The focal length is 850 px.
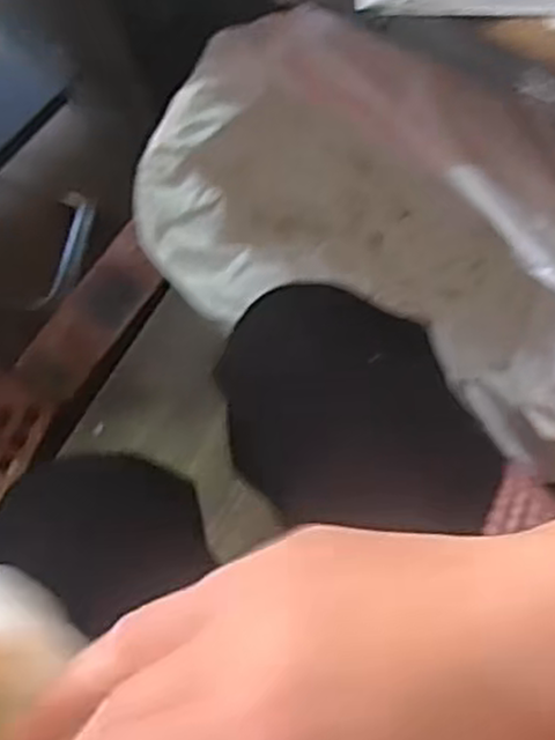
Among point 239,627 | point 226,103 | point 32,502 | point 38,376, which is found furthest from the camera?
point 38,376

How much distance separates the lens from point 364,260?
0.802 m

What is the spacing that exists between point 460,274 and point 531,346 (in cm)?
17.1

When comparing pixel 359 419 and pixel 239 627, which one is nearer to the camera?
pixel 239 627

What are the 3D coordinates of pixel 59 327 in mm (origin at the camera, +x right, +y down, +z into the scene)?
(-245, -50, 978)

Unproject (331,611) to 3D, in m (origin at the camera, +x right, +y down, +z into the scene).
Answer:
(0.013, 0.056, 0.209)

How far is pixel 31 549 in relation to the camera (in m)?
0.503

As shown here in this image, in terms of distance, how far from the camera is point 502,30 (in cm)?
40.6

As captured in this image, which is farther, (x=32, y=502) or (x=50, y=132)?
(x=50, y=132)

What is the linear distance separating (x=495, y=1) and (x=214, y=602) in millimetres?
314

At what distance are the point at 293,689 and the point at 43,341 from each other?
32.51 inches

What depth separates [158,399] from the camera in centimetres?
96.3

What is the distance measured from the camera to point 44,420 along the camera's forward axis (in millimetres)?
1001

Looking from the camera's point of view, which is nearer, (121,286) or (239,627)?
(239,627)

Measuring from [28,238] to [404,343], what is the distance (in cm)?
73.4

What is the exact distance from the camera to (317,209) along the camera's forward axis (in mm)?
808

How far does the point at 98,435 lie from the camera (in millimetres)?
961

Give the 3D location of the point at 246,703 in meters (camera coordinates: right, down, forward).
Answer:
(-0.006, 0.073, 0.201)

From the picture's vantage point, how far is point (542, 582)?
21.6 centimetres

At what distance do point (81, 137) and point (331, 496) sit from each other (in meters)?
0.744

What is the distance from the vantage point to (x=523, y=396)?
0.596m

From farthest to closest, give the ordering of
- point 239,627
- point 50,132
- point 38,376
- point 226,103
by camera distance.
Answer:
point 50,132
point 38,376
point 226,103
point 239,627

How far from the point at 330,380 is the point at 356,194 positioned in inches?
11.74
